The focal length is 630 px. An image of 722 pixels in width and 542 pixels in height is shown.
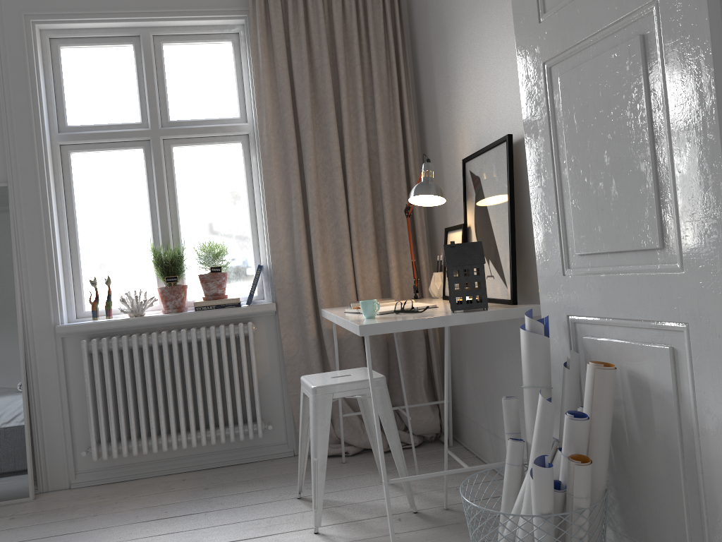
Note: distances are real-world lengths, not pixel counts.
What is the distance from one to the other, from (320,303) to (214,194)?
2.82ft

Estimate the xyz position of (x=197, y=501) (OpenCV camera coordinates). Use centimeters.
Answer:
(-73, 103, 278)

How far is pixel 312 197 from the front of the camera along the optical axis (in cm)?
323

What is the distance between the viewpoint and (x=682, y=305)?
4.55 ft

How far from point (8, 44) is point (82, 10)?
398 mm

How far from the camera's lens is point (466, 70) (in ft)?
8.94

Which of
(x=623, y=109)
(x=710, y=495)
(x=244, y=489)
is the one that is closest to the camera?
(x=710, y=495)

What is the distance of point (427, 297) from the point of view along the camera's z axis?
10.8ft

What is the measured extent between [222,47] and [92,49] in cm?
68

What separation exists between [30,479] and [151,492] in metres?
0.61

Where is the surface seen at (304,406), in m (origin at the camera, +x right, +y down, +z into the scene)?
(-0.24, 0.59, 2.68)

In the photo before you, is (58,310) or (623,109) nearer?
(623,109)

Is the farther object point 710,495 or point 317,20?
point 317,20

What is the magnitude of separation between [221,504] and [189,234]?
143 centimetres

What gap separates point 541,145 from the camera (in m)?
1.81

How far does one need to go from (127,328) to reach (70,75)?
1.37 m

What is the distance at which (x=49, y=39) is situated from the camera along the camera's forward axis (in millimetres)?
3254

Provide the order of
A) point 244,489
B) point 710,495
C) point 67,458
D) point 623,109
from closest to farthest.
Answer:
1. point 710,495
2. point 623,109
3. point 244,489
4. point 67,458

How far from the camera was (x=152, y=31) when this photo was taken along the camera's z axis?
3.33 metres

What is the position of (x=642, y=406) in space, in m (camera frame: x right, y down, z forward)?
(0.69, 0.34, 1.53)

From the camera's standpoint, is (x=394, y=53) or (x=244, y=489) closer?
(x=244, y=489)

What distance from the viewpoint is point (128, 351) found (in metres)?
3.12

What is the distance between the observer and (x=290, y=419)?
3341 mm
